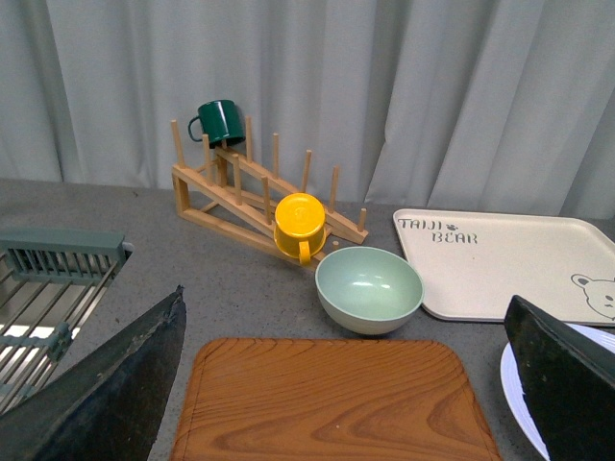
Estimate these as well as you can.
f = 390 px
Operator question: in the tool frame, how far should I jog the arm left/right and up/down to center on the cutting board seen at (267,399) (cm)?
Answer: It's 5 cm to the left and 27 cm down.
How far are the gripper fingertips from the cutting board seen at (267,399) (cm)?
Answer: It measures 33 cm.
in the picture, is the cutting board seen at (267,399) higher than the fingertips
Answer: No.
